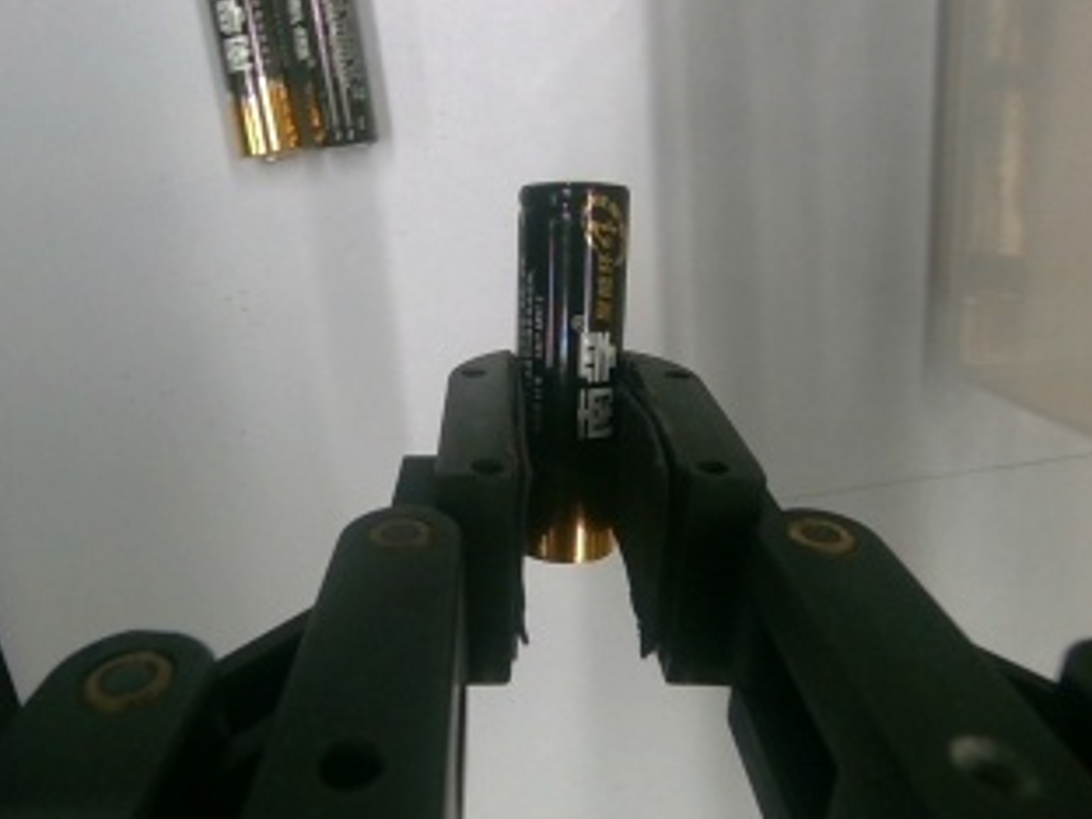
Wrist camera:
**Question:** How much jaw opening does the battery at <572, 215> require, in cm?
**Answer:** 1.3 cm.

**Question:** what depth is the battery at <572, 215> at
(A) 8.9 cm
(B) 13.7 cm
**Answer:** A

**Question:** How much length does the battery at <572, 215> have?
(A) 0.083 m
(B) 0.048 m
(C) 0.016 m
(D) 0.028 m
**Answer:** B

